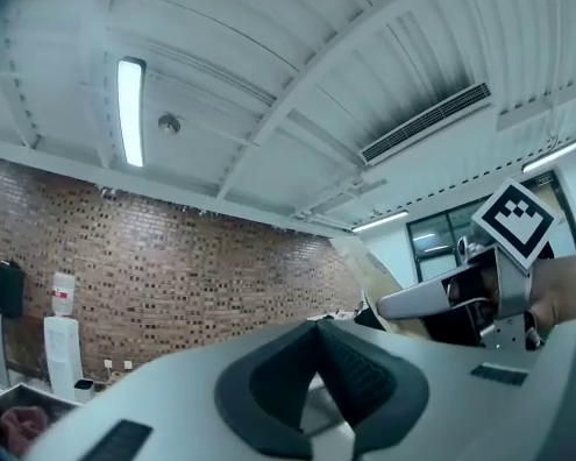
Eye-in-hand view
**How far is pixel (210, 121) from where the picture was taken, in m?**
1.887 m

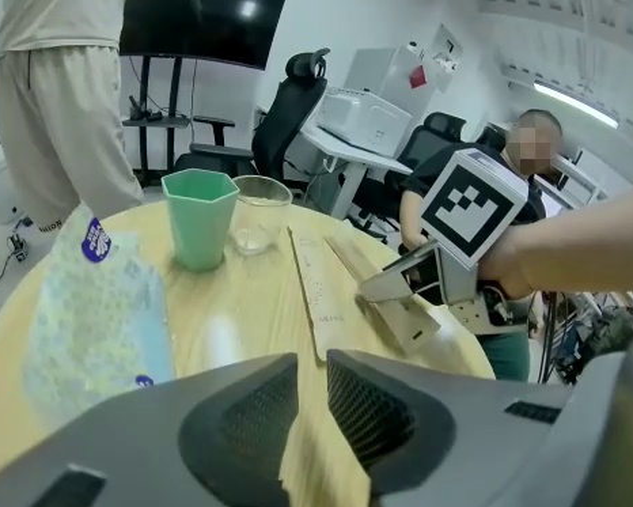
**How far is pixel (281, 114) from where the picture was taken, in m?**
1.005 m

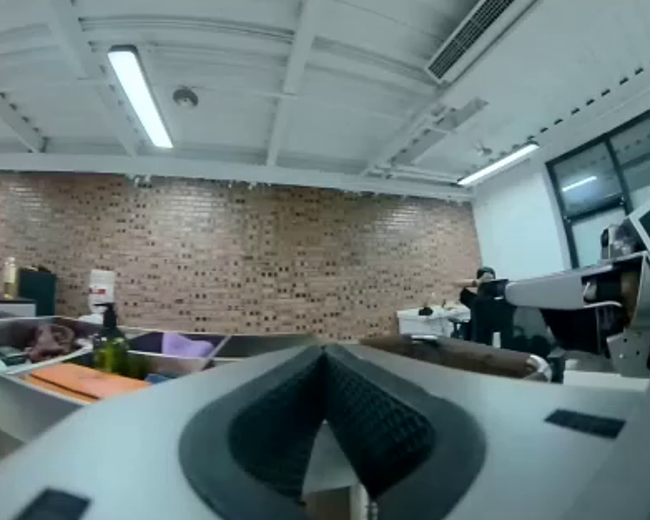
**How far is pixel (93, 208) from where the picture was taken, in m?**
2.767 m

